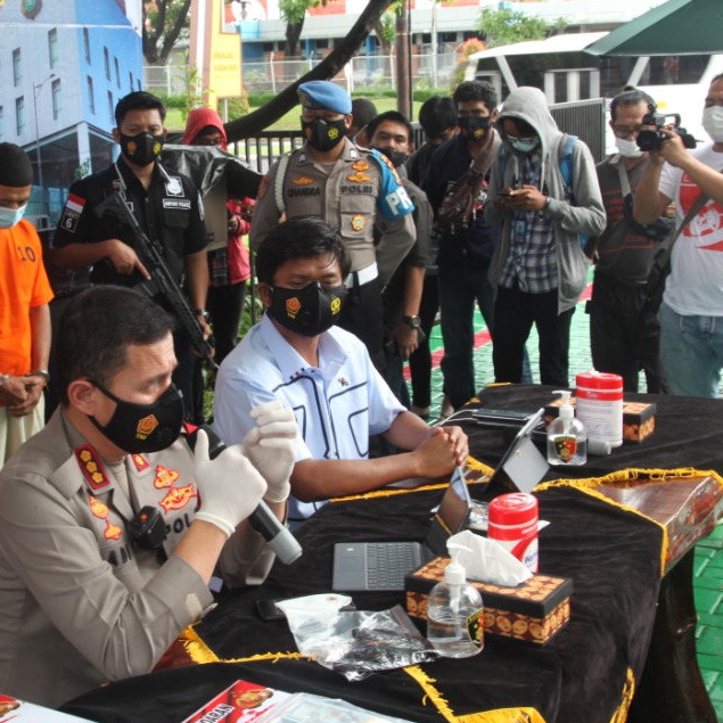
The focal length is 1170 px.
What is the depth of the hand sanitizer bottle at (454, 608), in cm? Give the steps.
Edges: (452, 558), (452, 658)
Real size: about 18.7 cm
Apparent size = 658 - 558 = 100 px
Depth = focal length * real size / apparent size = 1170 * 18.7 / 100 = 218.8 cm
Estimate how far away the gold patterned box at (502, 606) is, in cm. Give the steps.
Edges: (405, 587), (570, 613)
Real size: about 31.7 cm
Apparent size = sqrt((570 - 405)^2 + (613 - 587)^2) = 167 px
Depth = focal length * real size / apparent size = 1170 * 31.7 / 167 = 222.1 cm
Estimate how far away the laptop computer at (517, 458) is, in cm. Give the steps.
Edges: (543, 409), (493, 496)
Real size: about 26.9 cm
Apparent size = sqrt((543 - 493)^2 + (496 - 409)^2) = 100 px
Depth = focal length * real size / apparent size = 1170 * 26.9 / 100 = 314.7 cm
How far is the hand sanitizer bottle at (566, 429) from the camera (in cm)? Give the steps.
Edges: (566, 393), (565, 465)
Real size: about 20.5 cm
Apparent size = sqrt((566 - 565)^2 + (465 - 393)^2) = 72 px
Depth = focal length * real size / apparent size = 1170 * 20.5 / 72 = 333.1 cm
